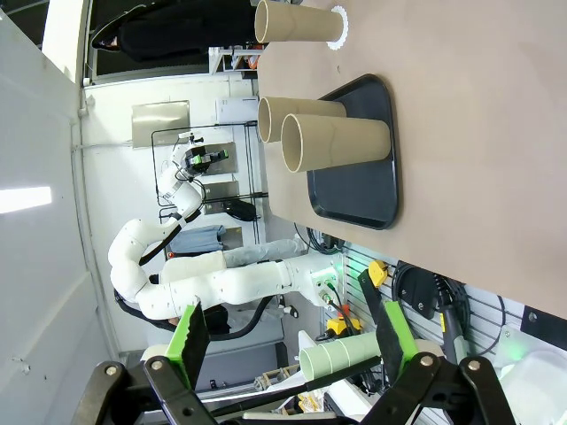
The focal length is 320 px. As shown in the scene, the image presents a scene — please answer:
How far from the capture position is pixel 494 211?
0.314 metres

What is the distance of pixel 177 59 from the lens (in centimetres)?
400.0

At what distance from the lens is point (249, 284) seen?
0.932 metres

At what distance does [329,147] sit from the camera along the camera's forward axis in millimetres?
436

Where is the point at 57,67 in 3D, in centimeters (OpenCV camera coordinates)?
(-259.1, -174.8, 270.5)

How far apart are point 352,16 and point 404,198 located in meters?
0.355

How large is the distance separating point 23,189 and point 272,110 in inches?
107.14

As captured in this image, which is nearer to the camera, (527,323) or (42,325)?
(527,323)

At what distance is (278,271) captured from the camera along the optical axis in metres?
0.991

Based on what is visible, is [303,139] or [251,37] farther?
[251,37]

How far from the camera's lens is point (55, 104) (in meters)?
2.795

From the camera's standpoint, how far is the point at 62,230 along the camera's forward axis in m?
2.954

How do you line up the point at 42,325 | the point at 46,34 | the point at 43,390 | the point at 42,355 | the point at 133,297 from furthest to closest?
the point at 46,34, the point at 42,325, the point at 42,355, the point at 43,390, the point at 133,297

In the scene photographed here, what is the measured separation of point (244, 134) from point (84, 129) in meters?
2.287

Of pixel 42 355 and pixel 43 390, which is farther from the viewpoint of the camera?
pixel 42 355

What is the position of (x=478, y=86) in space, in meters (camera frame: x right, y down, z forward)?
(0.227, -0.157, 0.303)

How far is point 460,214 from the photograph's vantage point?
36.8 centimetres

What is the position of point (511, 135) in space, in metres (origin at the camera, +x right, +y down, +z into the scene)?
(0.245, -0.092, 0.276)

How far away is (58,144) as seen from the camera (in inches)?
115.74

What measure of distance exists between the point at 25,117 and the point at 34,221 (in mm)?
958

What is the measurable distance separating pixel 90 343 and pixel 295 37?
13.010 ft

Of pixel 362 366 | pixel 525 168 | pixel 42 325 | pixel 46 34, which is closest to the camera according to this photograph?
pixel 525 168

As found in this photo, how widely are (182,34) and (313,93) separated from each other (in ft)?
6.095
